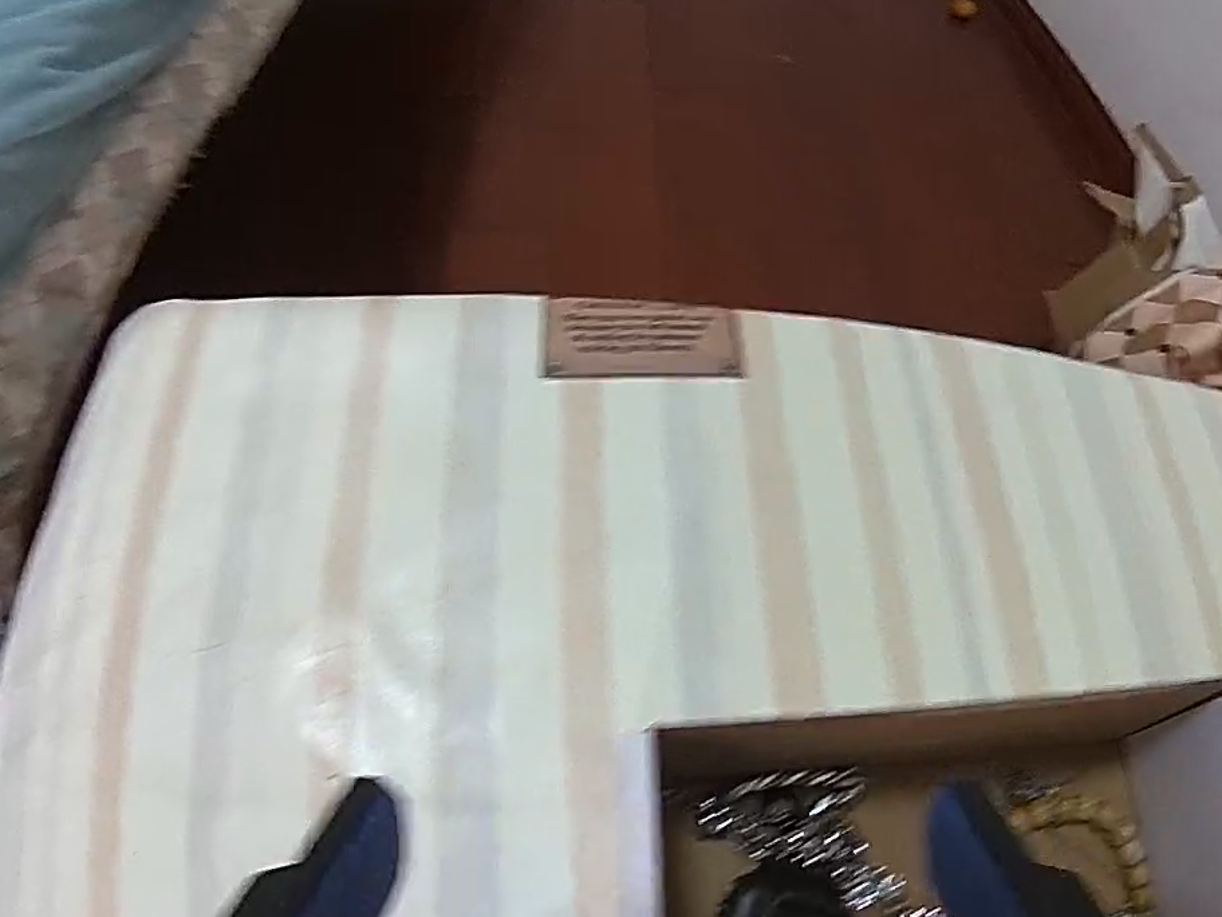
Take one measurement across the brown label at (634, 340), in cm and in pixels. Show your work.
True span ≈ 7.6 cm
Edge pixels: (543, 338), (743, 343)
Span in the image = √((743 − 543)² + (343 − 338)²) = 200 px
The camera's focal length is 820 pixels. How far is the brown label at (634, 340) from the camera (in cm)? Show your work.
Distance = focal length × true span ÷ span in the image = 820 × 7.6 ÷ 200 = 31.2 cm
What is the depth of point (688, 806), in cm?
23.0
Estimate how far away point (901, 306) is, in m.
0.93
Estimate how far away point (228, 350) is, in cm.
29.0
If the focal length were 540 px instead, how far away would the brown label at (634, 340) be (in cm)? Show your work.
Distance = focal length × true span ÷ span in the image = 540 × 7.6 ÷ 200 = 20.5 cm
